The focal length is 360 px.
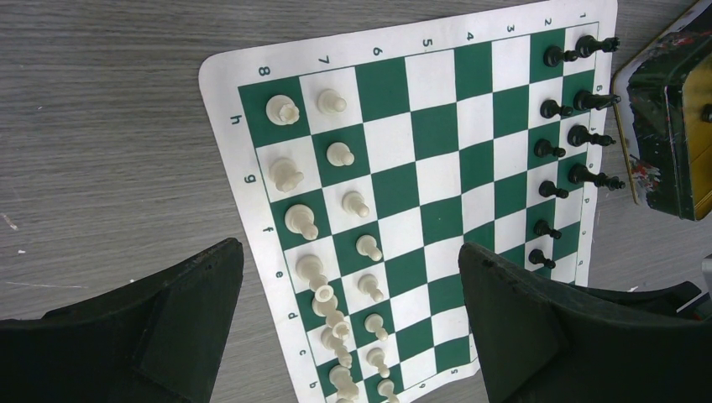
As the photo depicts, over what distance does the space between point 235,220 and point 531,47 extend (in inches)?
10.06

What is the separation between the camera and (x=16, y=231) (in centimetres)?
19.0

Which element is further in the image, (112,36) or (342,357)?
(342,357)

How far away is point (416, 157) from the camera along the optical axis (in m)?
0.27

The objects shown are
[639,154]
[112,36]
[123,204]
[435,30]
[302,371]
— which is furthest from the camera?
[639,154]

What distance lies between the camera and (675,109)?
29.5 centimetres

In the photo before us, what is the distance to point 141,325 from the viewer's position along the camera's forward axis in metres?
0.08

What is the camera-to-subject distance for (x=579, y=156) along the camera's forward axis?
1.115 feet

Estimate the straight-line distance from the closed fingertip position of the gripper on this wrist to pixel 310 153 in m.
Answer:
0.11

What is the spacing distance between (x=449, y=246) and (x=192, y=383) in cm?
24.4

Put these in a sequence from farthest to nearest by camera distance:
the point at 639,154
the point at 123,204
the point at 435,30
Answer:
the point at 639,154 > the point at 435,30 > the point at 123,204

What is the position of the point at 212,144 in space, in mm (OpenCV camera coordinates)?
(-85, -35, 213)

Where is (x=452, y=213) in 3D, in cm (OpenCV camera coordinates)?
(8.0, 0.8, 30.1)

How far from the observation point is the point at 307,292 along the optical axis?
0.27 meters

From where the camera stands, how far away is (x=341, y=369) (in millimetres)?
303

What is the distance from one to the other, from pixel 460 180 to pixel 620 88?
17.8 centimetres

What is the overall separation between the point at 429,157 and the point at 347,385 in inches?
7.80

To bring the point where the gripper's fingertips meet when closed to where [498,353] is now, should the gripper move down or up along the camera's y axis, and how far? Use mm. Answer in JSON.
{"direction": "down", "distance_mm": 27}

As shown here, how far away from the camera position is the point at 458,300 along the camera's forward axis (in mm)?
337

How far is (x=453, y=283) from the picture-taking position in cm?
32.7

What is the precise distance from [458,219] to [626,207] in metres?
0.23

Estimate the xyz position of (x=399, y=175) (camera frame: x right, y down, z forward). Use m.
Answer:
(0.032, -0.021, 0.269)

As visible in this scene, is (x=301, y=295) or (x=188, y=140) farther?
(x=301, y=295)

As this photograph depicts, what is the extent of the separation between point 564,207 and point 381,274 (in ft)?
0.66

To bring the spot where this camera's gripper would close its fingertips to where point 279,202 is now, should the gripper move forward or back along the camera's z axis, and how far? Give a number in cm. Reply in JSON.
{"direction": "forward", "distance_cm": 9.1}

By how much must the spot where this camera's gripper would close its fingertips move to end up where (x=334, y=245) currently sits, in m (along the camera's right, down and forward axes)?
(-0.013, 0.013, 0.118)
